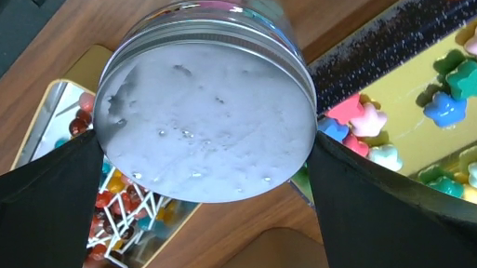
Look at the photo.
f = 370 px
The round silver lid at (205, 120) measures eight centimetres across.
